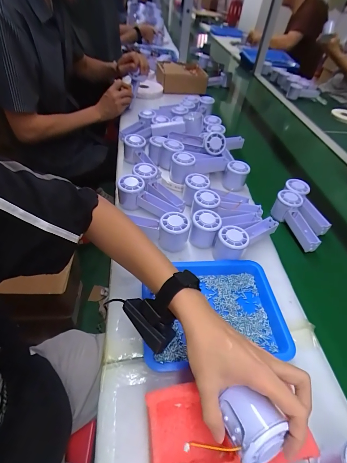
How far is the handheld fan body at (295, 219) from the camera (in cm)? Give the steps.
Edge pixels: (276, 196), (320, 243)
Physical span ~ 15.0 cm
Span in pixels = sqrt((320 - 276)**2 + (243 - 196)**2) = 64 px
Focal length ~ 260 px
Depth = focal length * physical span / span in pixels = 260 * 15.0 / 64 = 60.9 cm
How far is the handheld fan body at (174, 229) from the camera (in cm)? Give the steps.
Edge pixels: (173, 211), (173, 252)
Physical span ~ 8.0 cm
Span in pixels = 252 - 211 = 41 px
Depth = focal length * physical span / span in pixels = 260 * 8.0 / 41 = 50.7 cm
